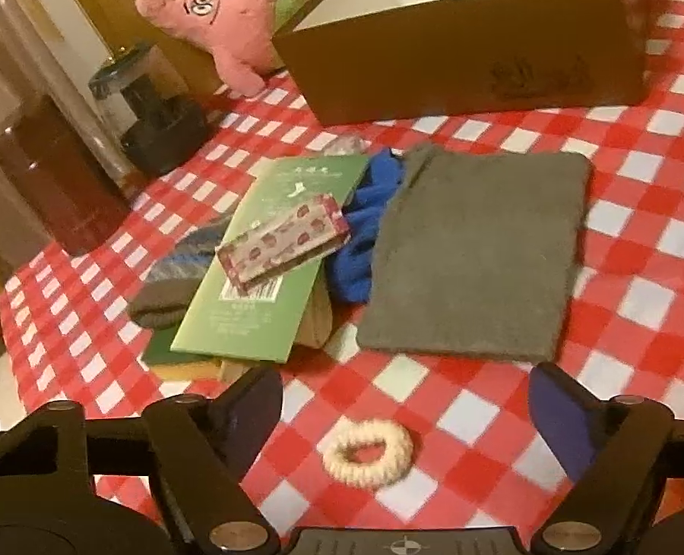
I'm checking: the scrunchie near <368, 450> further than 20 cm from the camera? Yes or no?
yes

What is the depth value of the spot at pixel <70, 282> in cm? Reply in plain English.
Its depth is about 65 cm.

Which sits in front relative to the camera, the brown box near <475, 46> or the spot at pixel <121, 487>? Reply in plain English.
Should be the spot at pixel <121, 487>.

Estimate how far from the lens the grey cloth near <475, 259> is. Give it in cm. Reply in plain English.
It's 36 cm away.

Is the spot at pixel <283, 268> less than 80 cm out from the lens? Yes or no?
yes

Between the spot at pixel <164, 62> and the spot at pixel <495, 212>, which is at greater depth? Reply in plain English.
The spot at pixel <164, 62>, by depth.

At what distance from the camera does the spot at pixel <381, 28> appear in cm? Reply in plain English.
Depth: 46 cm.

